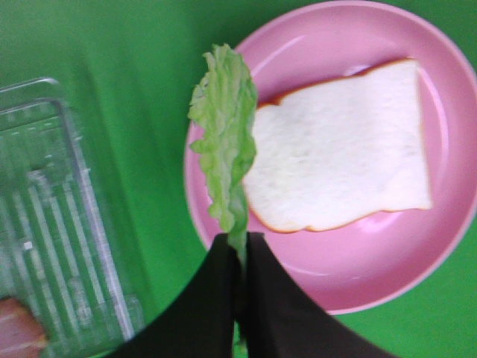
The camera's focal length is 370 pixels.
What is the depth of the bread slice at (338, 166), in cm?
25.2
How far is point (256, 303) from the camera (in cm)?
8.0
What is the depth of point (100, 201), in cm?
26.0
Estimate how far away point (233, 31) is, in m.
0.258
